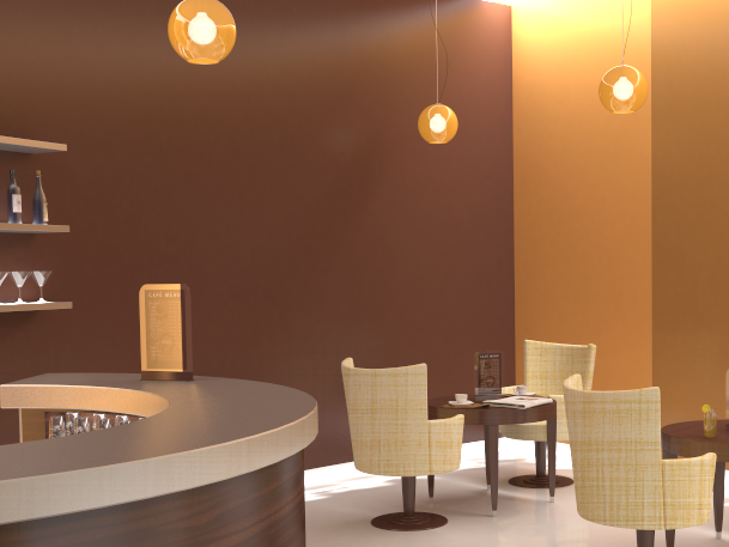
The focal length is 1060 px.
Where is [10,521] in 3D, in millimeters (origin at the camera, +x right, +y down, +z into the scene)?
(-798, 560, 2429)

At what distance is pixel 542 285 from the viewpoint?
29.1ft

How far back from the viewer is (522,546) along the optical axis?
19.2ft

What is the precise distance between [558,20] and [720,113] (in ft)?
6.03

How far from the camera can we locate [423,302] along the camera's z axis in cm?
855

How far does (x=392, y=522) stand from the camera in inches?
253

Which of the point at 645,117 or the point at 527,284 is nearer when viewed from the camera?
the point at 645,117

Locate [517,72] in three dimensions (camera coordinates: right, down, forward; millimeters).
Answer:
(1310, -1713, 9092)

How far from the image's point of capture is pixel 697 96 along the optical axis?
7.56m

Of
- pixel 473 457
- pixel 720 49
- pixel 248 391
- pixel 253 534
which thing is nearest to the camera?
pixel 253 534

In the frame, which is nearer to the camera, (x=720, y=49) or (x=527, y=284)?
(x=720, y=49)

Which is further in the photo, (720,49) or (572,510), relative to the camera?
(720,49)

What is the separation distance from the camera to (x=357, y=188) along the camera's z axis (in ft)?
26.7

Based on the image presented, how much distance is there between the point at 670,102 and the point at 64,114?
4.24 metres

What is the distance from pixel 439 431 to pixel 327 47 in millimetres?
3224

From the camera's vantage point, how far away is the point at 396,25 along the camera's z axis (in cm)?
840

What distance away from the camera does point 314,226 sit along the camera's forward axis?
25.8 ft

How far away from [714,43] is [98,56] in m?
4.16

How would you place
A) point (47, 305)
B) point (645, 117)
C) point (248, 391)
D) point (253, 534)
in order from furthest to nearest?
1. point (645, 117)
2. point (47, 305)
3. point (248, 391)
4. point (253, 534)

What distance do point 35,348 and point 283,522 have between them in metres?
3.27

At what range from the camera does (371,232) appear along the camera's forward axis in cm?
823

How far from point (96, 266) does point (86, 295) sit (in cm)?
19

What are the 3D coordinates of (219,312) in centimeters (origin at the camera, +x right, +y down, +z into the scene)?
(-98, 27, 727)
